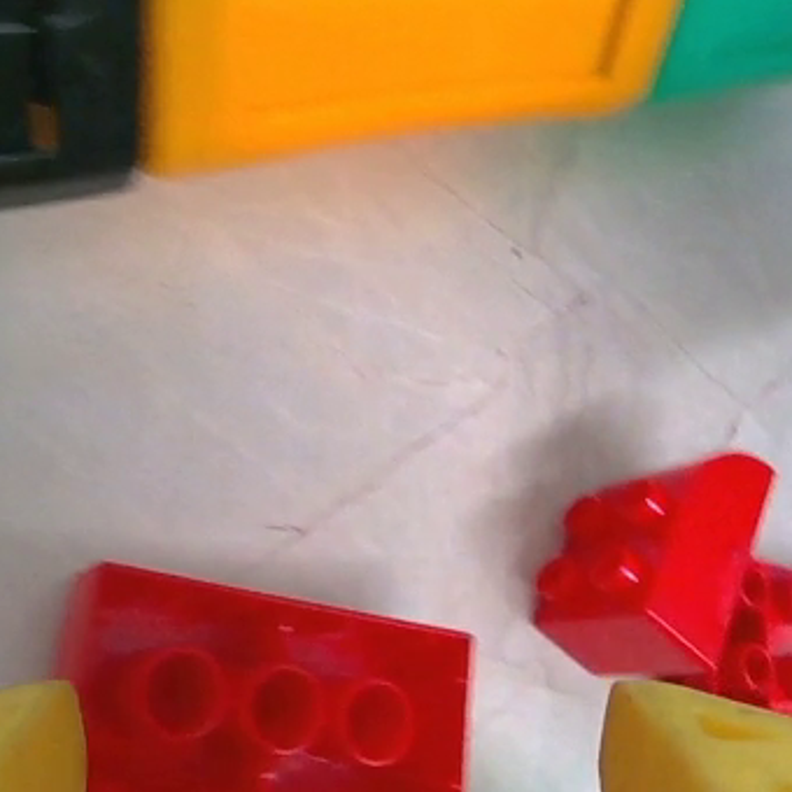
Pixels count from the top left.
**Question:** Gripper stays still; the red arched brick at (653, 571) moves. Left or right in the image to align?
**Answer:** Left

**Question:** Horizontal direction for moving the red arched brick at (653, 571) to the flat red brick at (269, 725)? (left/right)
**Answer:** Left

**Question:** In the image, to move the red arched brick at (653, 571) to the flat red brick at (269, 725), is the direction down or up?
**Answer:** Down

